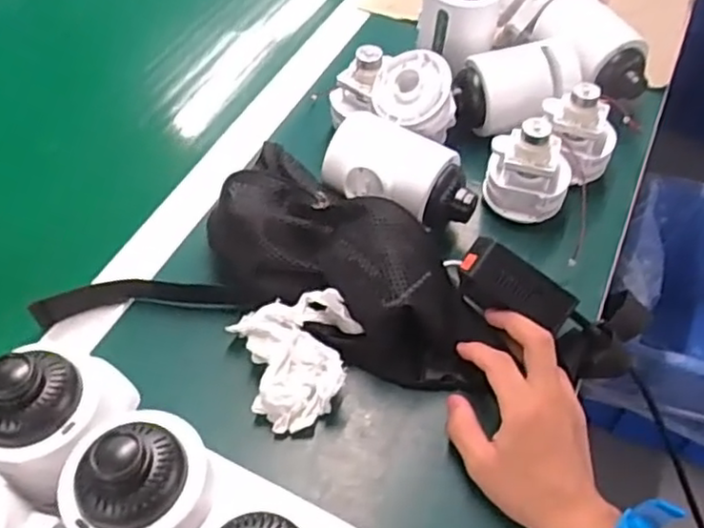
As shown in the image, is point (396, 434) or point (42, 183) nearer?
point (396, 434)

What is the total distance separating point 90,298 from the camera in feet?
1.752

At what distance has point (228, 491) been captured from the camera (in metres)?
0.403

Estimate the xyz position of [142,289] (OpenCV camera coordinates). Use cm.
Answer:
(-16.2, 2.0, 53.7)

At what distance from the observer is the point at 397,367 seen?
1.593 feet

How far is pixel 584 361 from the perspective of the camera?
1.551 feet

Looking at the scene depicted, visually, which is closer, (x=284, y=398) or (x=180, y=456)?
(x=180, y=456)

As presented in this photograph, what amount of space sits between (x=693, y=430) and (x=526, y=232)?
64.4 cm

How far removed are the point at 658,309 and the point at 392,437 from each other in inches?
36.89

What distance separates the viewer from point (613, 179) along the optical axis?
0.575 meters

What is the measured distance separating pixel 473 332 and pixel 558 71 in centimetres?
26.5

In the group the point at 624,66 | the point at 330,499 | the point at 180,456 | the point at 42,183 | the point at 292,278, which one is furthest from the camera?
the point at 42,183

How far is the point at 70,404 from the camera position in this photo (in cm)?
39.0

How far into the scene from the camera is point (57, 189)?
677mm

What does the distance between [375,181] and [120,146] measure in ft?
1.044

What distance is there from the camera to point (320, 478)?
453 millimetres

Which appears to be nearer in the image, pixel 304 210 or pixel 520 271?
pixel 520 271

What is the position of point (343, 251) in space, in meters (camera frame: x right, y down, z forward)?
(-0.006, -0.009, 0.479)

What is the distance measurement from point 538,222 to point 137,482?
37.4cm

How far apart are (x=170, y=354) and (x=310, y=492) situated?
0.502ft

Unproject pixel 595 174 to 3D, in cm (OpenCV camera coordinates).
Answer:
(21.4, -7.8, 58.2)

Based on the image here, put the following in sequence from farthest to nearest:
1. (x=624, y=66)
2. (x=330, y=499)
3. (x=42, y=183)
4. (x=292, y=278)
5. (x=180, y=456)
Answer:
(x=42, y=183) → (x=624, y=66) → (x=292, y=278) → (x=330, y=499) → (x=180, y=456)

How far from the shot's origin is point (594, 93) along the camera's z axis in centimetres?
53.9
